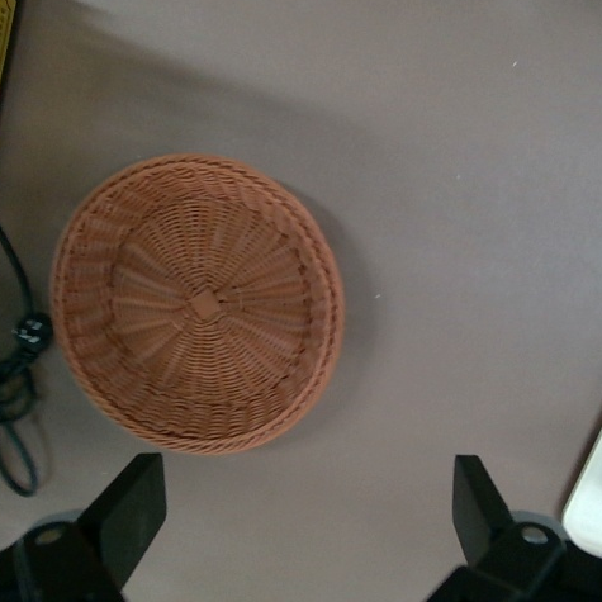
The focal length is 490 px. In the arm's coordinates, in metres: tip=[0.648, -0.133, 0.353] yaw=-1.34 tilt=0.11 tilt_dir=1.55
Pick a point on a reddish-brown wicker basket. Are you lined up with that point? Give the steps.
Reddish-brown wicker basket: pixel (198, 290)
Spot straight below the gripper: (372, 308)
Offset right in the image ≈ -0.178 m
Offset up in the image ≈ 0.019 m
Image right, in the arm's axes = (cos(yaw), sin(yaw)) = (cos(-1.34), sin(-1.34)) = (0.229, -0.973)
Image up, in the arm's axes = (-sin(yaw), cos(yaw)) = (0.973, 0.229)
Move = offset right · image right + offset up · image up = -0.178 · (0.229, -0.973) + 0.019 · (0.973, 0.229) = (-0.022, 0.178) m
New position = tip + move = (0.648, -0.133) + (-0.022, 0.178) = (0.626, 0.045) m
Distance to move = √((-0.022)² + 0.178²) = 0.179 m
Lined up (within 0.02 m)? 0.179 ≥ 0.02, so no
